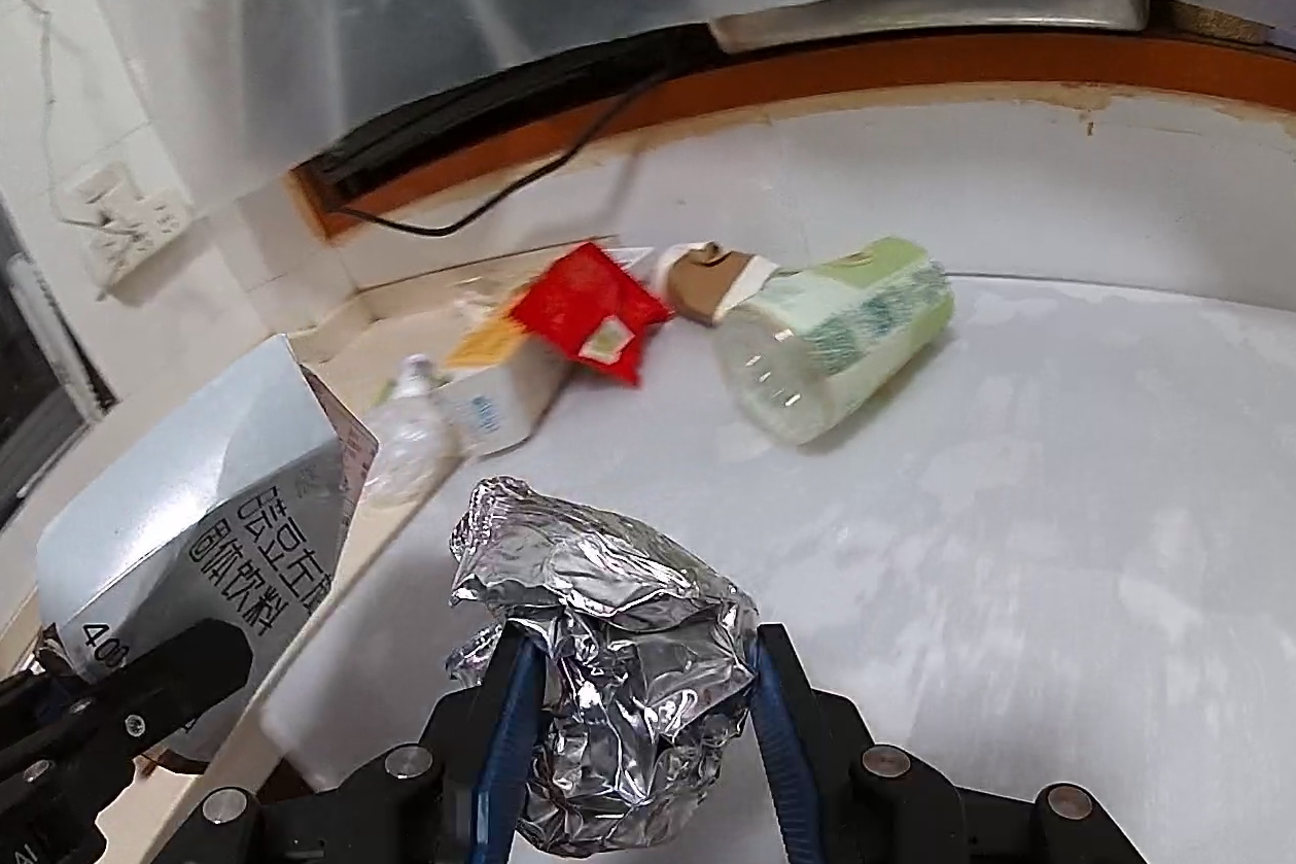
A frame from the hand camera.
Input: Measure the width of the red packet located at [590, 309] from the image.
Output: 7.9 cm.
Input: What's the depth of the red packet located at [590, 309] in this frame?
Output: 37.5 cm.
